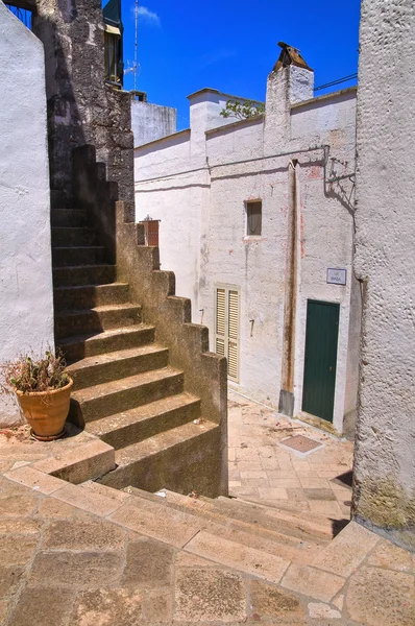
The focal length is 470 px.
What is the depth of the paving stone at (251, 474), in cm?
719.1
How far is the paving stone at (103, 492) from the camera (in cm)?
334.8
